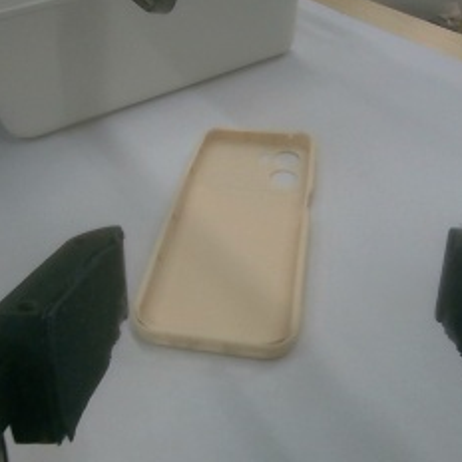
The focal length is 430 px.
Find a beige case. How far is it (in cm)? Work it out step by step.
Position in the image: (235, 247)
Edges: (162, 231), (306, 249)
Span in pixels = √((306 − 162)² + (249 − 231)²) = 145 px
True span ≈ 8.4 cm
Depth = focal length × true span / span in pixels = 430 × 8.4 / 145 = 24.9 cm
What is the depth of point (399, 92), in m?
0.356
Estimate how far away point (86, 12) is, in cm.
28.8
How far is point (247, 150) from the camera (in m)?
0.308
